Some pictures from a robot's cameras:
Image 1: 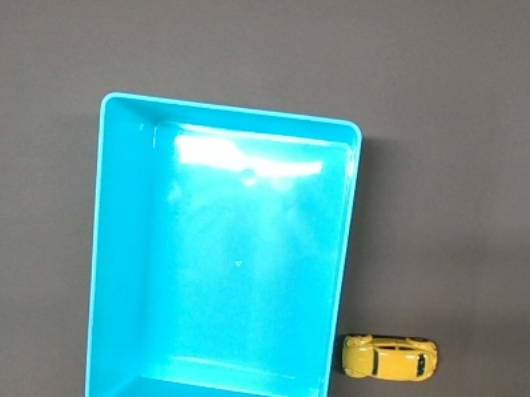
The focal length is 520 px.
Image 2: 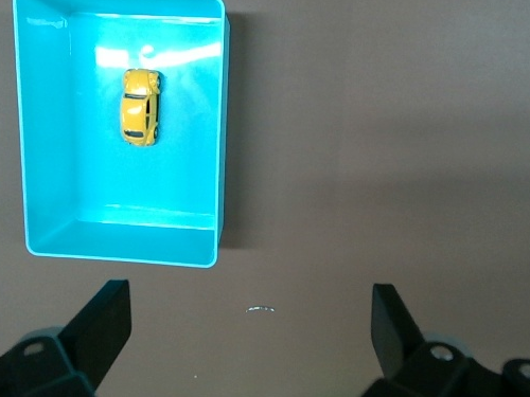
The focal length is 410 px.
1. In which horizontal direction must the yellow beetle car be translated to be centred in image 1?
left
